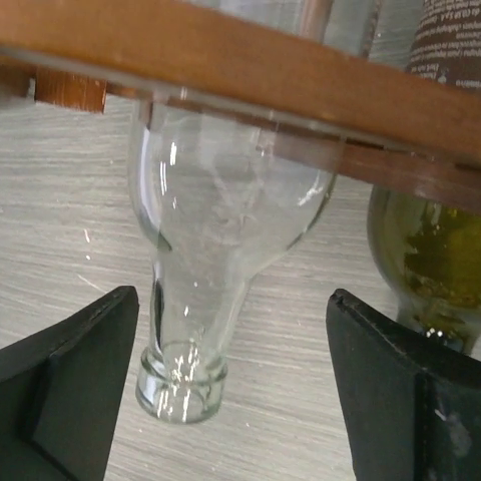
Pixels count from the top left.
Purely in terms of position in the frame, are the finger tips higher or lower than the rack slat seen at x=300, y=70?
lower
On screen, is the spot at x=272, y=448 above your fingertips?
no
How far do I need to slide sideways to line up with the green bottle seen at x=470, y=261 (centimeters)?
right: 7.8 centimeters
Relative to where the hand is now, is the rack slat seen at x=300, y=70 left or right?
right
